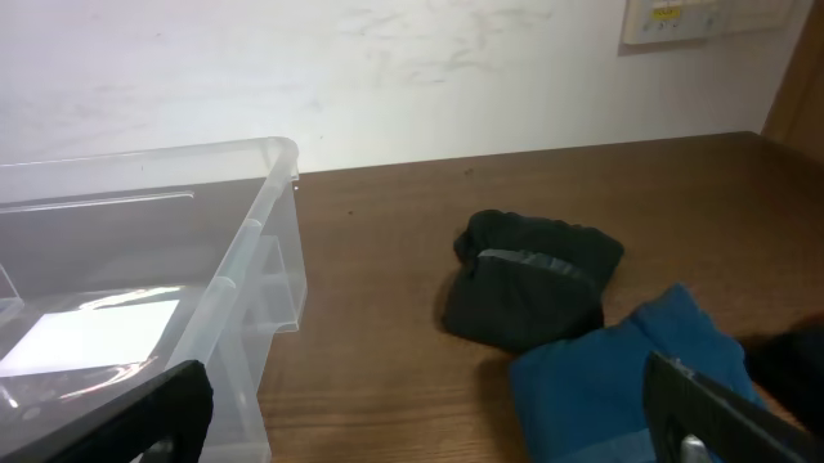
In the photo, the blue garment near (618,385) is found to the right of the gripper.
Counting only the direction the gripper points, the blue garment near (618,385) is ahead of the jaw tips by 0.088 meters.
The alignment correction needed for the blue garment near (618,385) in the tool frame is 0.106 meters right and 0.088 meters down.
